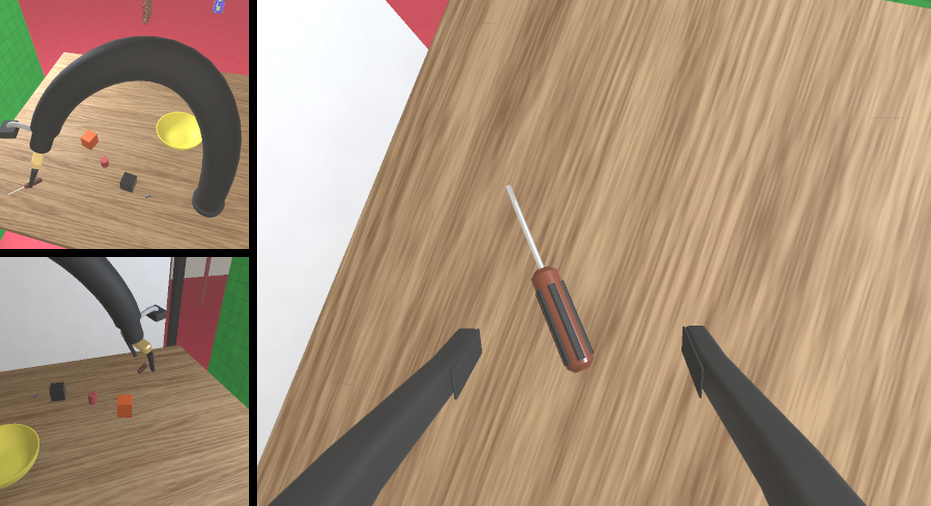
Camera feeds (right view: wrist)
<question>Need depth of the screwdriver at (556,307) from the camera. Reply in plain English.</question>
<answer>In camera coordinates, the screwdriver at (556,307) has a depth of 18.8cm.</answer>
<question>Please determine how far apart point (384,492) and the screwdriver at (556,307) are. Reply in plain English.</question>
<answer>As the crow flies, point (384,492) to the screwdriver at (556,307) is 14.1cm.</answer>
<question>Let me know the depth of point (272,358). Reply in plain English.</question>
<answer>The depth at point (272,358) is 40.4cm.</answer>
<question>how about point (728,15), is it farther than 10cm from the camera
Return a boolean.</question>
<answer>true</answer>
<question>From where this photo was taken, how far away is point (384,492)? Reply in plain English.</question>
<answer>The depth at point (384,492) is 20.5cm.</answer>
